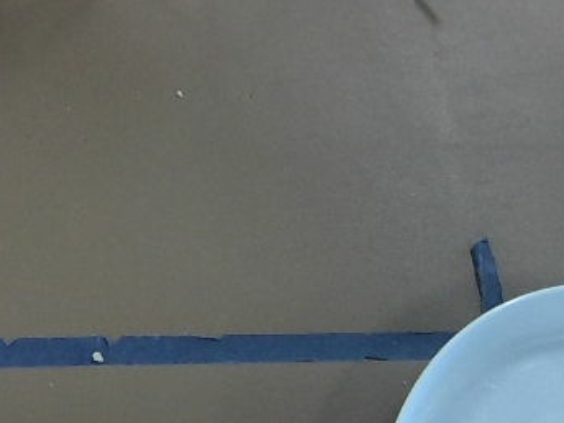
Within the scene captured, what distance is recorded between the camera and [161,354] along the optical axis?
0.812ft

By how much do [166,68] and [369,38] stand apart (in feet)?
0.297

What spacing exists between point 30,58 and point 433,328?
0.603 feet

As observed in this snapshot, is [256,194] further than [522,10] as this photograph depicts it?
No

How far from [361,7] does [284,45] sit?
4.4 centimetres

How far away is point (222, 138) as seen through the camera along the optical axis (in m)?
0.294

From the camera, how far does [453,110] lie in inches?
12.78

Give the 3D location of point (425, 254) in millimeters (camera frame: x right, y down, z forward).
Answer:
(52, 16, 288)

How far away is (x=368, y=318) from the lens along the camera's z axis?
270 mm

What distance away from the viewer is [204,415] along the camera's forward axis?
241 mm

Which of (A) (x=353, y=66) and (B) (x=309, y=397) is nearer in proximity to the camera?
(B) (x=309, y=397)

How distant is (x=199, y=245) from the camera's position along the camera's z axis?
0.270 meters

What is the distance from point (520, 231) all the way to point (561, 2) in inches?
5.15

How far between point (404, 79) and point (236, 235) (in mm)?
106

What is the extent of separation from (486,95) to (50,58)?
0.594 feet

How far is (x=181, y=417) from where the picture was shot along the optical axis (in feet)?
0.786

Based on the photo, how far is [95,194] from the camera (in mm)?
270

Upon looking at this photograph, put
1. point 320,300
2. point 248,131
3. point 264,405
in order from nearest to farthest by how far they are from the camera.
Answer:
point 264,405, point 320,300, point 248,131

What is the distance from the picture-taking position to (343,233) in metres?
0.285

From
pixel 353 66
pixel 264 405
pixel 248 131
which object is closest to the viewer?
pixel 264 405

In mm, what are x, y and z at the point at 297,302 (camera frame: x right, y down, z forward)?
(5, 32, 268)

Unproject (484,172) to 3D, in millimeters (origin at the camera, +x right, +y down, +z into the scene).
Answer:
(79, -15, 312)

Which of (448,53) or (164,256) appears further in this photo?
(448,53)
